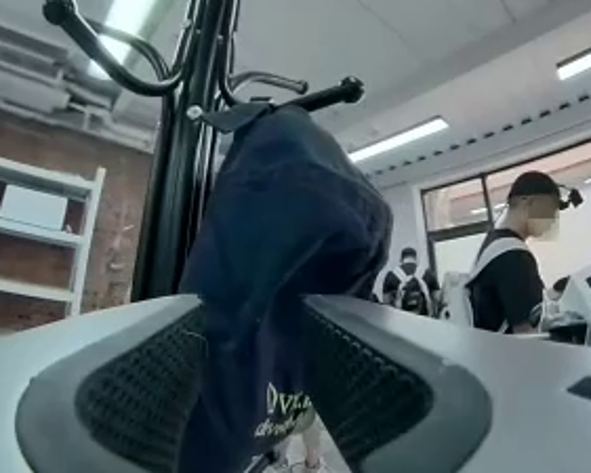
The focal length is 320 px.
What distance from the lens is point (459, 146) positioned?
391.6 cm

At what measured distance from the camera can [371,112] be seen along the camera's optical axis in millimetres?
2757

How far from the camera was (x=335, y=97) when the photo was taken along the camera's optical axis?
0.754 ft

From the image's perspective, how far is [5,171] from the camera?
180.4cm

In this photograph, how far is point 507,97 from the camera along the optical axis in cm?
272.2

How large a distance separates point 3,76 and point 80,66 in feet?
2.577

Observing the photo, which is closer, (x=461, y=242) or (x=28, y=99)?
(x=28, y=99)

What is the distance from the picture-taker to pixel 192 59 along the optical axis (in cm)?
21.8

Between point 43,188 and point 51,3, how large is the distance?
276.8cm

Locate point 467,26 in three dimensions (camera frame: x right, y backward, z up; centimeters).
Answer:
(130.8, -184.8, 141.7)

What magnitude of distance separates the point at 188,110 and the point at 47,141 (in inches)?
124.89

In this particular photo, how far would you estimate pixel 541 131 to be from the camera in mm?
3140

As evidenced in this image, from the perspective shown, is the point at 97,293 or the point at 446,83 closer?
the point at 446,83

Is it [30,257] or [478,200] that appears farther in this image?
[478,200]

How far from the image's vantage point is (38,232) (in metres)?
1.879

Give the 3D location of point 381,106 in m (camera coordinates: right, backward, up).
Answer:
(0.804, -2.678, 1.134)

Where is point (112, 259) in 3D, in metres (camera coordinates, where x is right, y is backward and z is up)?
(-1.169, -1.916, -0.200)

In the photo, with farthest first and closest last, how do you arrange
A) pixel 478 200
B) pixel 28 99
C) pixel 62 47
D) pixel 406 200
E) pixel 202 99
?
pixel 406 200
pixel 478 200
pixel 28 99
pixel 62 47
pixel 202 99

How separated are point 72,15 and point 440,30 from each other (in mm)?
2496

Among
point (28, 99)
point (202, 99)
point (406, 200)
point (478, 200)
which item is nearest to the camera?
point (202, 99)

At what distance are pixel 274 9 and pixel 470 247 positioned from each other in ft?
12.458

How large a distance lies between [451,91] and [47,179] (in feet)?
11.079

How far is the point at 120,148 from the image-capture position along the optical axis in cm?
287.8
